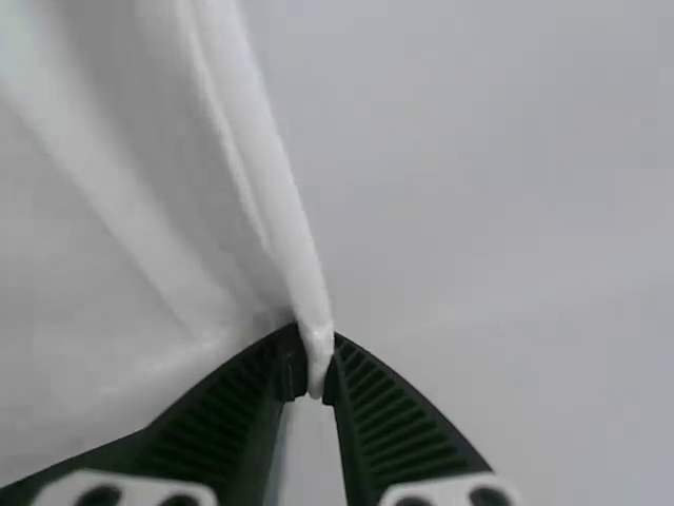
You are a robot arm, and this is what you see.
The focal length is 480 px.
From the lens, the surface at (193, 455) is about 3.0 in away.
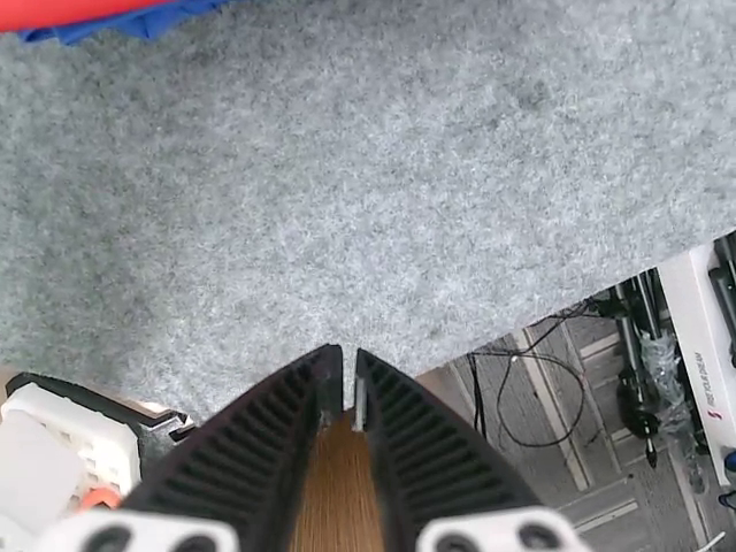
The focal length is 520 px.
From the lens, the surface at (212, 395) is about 10.1 in away.
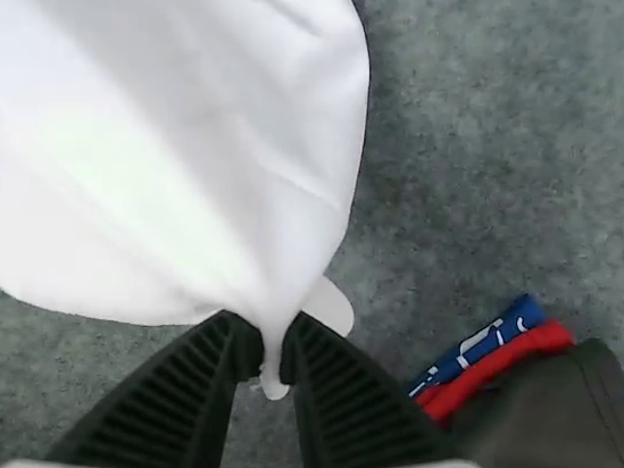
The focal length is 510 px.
From the lens, the surface at (285, 312) is about 5.2 in away.
